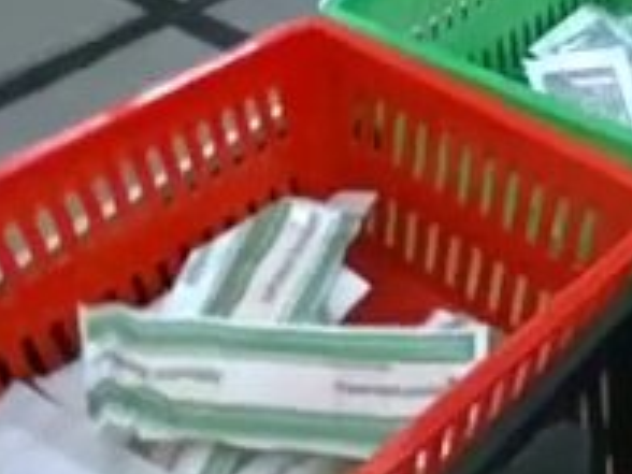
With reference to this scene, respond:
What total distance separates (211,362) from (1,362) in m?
0.045

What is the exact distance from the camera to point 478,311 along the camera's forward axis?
25.8cm

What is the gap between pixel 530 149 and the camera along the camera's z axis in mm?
227

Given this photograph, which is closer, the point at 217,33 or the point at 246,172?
the point at 246,172

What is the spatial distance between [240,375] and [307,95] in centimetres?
8.0

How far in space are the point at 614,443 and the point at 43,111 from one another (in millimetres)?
1764

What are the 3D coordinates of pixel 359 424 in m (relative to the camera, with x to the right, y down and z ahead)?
(0.009, 0.039, 0.218)

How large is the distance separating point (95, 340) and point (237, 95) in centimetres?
6.8

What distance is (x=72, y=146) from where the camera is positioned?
0.780ft

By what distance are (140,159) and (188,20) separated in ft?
6.104

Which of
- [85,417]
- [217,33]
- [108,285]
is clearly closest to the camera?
[85,417]

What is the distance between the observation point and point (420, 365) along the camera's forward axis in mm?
225

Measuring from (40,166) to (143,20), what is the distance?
6.216 ft

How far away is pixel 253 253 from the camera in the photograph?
0.254 m

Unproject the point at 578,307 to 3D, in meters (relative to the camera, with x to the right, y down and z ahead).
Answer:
(0.047, 0.013, 0.184)

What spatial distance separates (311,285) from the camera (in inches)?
9.61

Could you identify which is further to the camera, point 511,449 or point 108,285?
point 108,285

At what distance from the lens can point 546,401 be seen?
17.2 cm

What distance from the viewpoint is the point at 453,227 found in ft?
0.838

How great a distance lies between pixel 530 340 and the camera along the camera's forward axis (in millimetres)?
178

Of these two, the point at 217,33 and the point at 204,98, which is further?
the point at 217,33

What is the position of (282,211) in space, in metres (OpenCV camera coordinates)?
(-0.007, -0.006, 0.262)

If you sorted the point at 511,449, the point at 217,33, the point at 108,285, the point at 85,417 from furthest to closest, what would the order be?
the point at 217,33 → the point at 108,285 → the point at 85,417 → the point at 511,449
